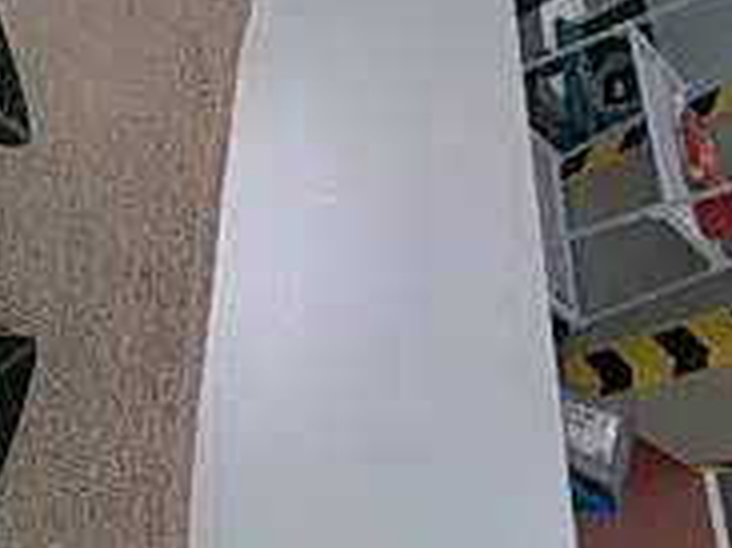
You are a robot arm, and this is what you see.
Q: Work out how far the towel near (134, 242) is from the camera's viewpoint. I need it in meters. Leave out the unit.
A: 0.251
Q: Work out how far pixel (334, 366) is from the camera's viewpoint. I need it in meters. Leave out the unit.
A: 0.300
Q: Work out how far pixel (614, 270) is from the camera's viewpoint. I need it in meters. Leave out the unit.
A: 2.261
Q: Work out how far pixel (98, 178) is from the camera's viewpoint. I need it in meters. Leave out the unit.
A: 0.249
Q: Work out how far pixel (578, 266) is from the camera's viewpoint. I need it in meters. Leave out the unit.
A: 2.343
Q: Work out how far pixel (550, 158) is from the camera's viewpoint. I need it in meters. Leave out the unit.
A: 2.472
